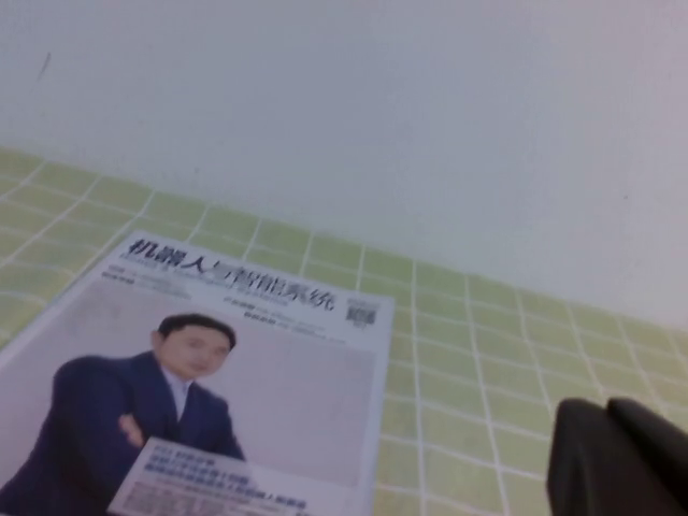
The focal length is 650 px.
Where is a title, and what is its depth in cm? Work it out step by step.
Position in the image: (234, 276)
Edge pixels: (129, 246), (333, 304)
Span in pixels = sqrt((333 - 129)^2 + (304 - 246)^2) = 212 px
True span ≈ 15.4 cm
Depth = focal length * true span / span in pixels = 650 * 15.4 / 212 = 47.2 cm
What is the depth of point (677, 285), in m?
0.581
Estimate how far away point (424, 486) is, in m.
0.354
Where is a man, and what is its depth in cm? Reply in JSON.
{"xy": [113, 403], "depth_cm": 34.1}
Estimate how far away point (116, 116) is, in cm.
54.3
